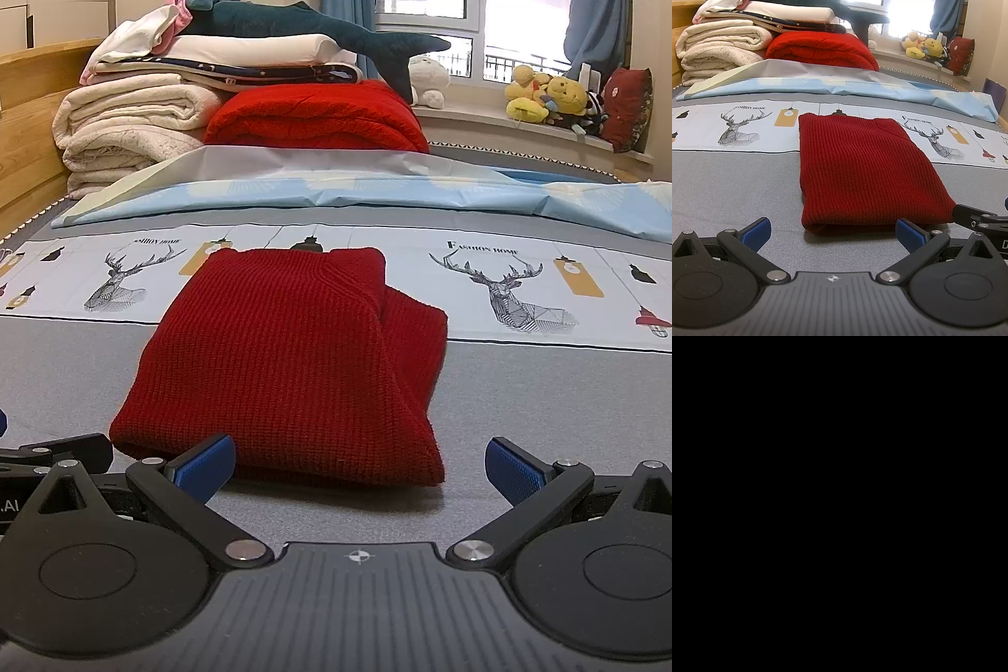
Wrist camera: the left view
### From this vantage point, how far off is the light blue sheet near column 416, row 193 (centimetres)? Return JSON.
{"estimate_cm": 79.1}

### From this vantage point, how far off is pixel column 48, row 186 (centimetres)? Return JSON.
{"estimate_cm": 99.0}

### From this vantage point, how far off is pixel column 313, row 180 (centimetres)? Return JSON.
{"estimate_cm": 87.3}

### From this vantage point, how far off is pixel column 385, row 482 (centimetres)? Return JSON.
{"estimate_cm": 24.8}

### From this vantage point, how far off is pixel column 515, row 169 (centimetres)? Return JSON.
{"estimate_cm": 104.4}

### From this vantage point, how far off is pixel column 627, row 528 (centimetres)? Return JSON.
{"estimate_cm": 5.0}

